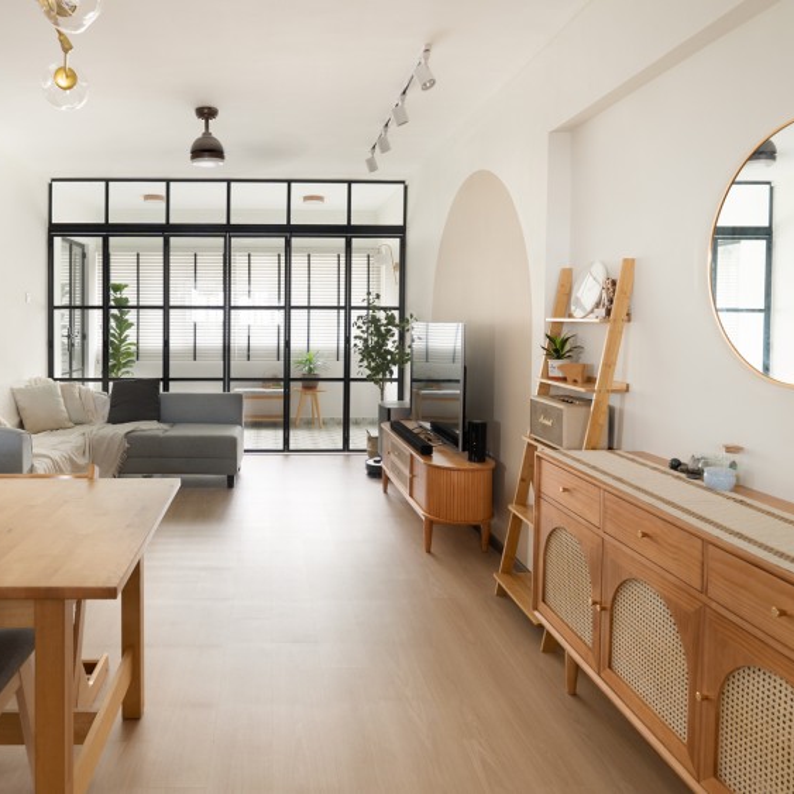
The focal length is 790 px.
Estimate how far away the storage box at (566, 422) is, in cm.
359.6
